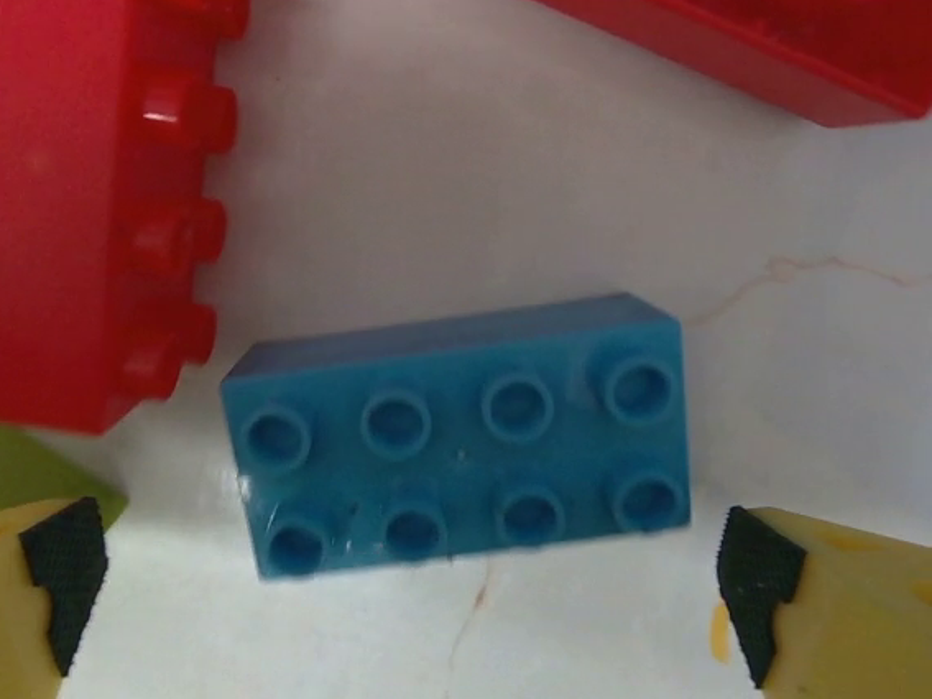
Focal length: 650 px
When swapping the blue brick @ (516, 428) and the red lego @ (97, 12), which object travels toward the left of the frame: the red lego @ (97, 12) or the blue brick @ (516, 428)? the blue brick
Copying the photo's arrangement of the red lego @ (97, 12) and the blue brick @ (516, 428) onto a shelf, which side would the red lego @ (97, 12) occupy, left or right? left
